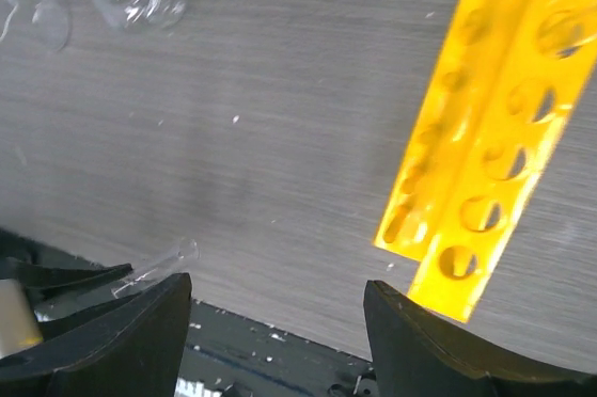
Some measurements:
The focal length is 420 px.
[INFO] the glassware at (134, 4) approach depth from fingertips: 0.316 m
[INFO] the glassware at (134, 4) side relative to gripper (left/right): left
